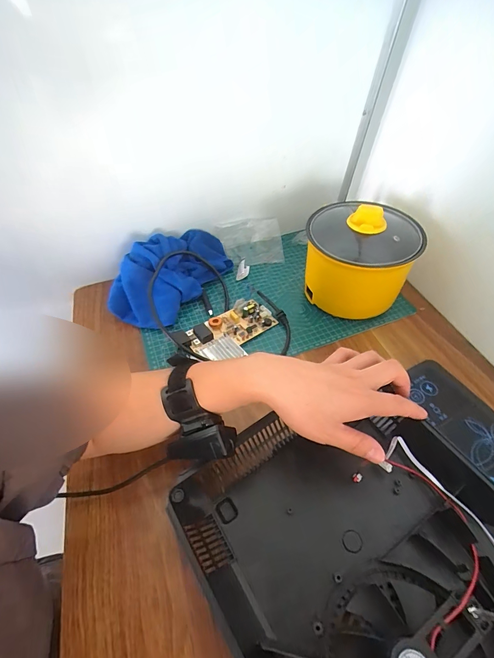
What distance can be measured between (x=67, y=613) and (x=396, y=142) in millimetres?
856

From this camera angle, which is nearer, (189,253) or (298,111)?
(298,111)

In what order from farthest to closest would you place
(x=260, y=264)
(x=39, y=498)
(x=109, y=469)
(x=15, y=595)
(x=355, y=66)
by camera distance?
(x=260, y=264)
(x=355, y=66)
(x=109, y=469)
(x=39, y=498)
(x=15, y=595)

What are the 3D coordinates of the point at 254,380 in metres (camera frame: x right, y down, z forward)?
(0.007, 0.046, 0.290)

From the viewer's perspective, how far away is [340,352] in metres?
0.370

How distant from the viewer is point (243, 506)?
0.360m

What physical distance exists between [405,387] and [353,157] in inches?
18.90

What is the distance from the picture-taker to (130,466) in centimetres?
39.2

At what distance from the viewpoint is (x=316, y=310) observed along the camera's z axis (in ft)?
1.867

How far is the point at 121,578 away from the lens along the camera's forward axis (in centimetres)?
32.4

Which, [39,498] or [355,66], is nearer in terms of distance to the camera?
[39,498]

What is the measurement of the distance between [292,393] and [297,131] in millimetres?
448

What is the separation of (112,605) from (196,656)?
9.1 centimetres

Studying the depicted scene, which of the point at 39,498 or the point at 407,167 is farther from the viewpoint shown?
the point at 407,167

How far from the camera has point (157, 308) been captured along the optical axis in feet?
1.749

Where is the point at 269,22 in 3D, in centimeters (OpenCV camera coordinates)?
(2.1, -28.9, 30.4)

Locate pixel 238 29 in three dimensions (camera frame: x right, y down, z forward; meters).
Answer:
(-0.007, -0.249, 0.269)

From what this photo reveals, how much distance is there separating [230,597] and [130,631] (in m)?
0.100

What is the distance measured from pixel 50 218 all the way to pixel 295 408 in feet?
1.680

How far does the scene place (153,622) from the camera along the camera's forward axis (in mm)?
302

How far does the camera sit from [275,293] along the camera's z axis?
59.6 centimetres

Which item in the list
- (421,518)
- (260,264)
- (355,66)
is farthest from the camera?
(260,264)

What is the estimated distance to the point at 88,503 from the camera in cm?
37.0
